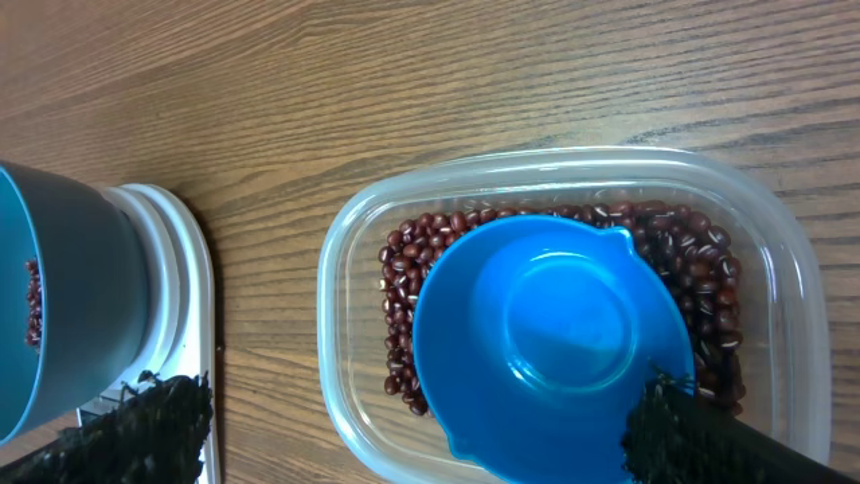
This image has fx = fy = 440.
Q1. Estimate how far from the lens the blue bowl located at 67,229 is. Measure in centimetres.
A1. 22.9

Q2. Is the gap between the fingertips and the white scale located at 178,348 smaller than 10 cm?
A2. no

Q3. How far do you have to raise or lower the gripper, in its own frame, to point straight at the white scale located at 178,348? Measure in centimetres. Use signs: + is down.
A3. 11.5

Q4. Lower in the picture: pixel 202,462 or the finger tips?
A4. pixel 202,462

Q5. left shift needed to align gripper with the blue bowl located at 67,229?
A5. yes

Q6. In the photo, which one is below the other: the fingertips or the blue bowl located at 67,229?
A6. the fingertips

